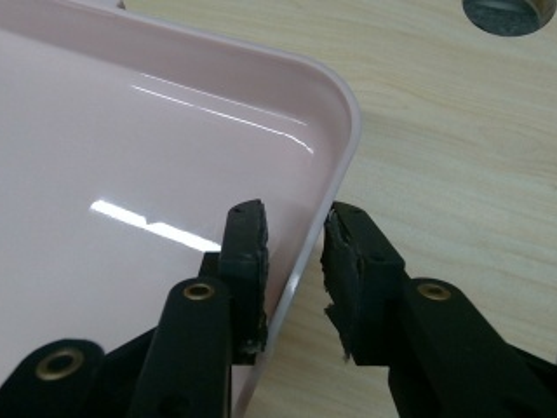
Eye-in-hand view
**Pick the nearer of the surface at 359,171 and the surface at 303,394.
Options: the surface at 303,394 | the surface at 359,171**
the surface at 303,394

**What depth would a depth sensor at the camera report for the surface at 295,319?
Options: 7.4 inches | 4.0 inches**
7.4 inches

**depth from camera for the surface at 415,352
Options: 0.9 inches | 2.5 inches | 1.5 inches**
2.5 inches

**Give me the direct distance from the surface at 303,394 to the surface at 93,131.
Options: 6.6 inches | 10.5 inches**
6.6 inches

**How far does the surface at 376,168 lie from the point of view of this shot?
Options: 8.1 inches | 17.2 inches**
8.1 inches

**Camera-to-surface at 93,131 range?
Options: 5.3 inches | 7.5 inches**
7.5 inches

**Depth of the surface at 242,161 from the viewer?
Options: 4.9 inches | 3.4 inches | 7.0 inches | 10.1 inches**
7.0 inches

